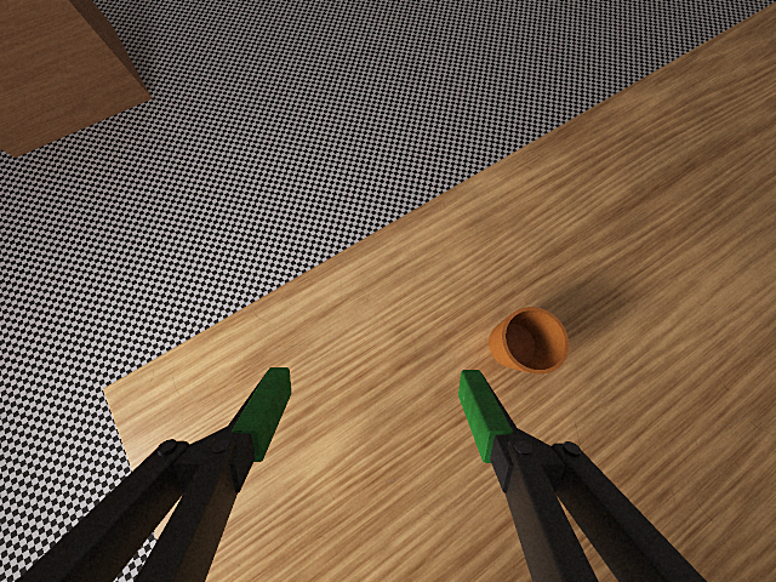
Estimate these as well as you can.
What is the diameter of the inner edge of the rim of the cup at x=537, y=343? 4.5 centimetres
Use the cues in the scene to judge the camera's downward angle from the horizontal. 74°
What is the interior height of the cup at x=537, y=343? 3.8 centimetres
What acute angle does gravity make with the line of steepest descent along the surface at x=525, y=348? 90°
